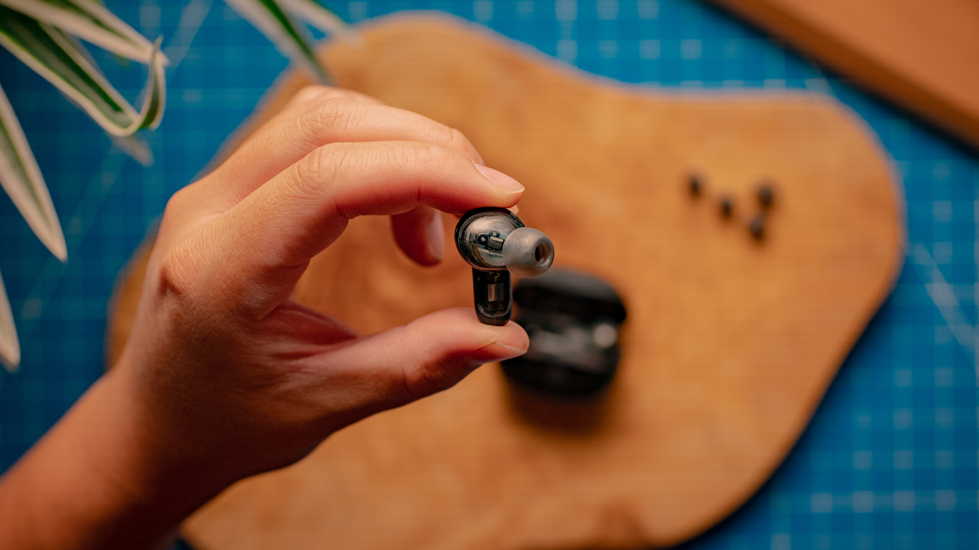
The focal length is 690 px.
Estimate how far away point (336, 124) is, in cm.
21.2
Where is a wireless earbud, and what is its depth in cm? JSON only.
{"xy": [499, 258], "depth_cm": 17.4}
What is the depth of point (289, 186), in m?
0.187
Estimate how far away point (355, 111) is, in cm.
21.2
